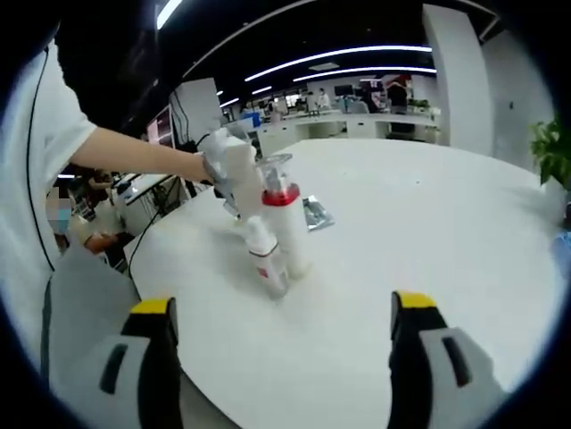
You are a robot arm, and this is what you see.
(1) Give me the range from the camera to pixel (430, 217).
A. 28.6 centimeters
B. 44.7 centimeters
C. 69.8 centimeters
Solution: A
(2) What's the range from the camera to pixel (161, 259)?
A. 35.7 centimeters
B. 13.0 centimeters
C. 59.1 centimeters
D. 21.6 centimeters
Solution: A
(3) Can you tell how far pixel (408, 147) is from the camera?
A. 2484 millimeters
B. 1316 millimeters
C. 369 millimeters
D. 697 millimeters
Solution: D
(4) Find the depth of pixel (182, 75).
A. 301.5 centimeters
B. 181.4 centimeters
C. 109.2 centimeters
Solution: A
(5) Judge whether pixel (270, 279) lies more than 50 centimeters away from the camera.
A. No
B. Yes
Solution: A
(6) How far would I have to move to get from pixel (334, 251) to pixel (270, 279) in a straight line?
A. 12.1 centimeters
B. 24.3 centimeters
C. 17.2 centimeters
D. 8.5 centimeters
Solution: A
